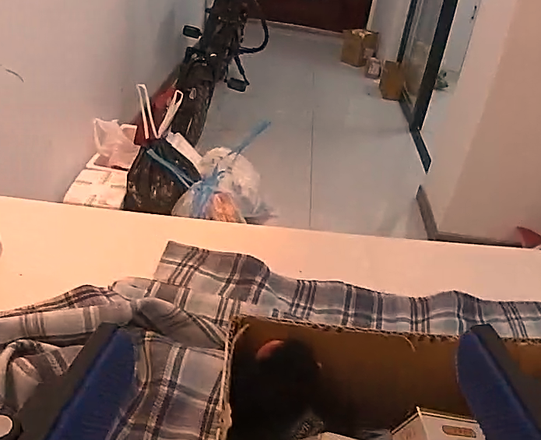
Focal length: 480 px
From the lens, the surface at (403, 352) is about 23 cm away.
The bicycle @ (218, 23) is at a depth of 197 cm.
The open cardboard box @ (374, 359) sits 24 cm from the camera.
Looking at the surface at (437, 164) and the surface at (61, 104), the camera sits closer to the surface at (61, 104).
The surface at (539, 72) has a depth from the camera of 125 cm.
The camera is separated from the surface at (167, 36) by 224 cm.
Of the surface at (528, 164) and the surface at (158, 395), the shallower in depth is the surface at (158, 395).
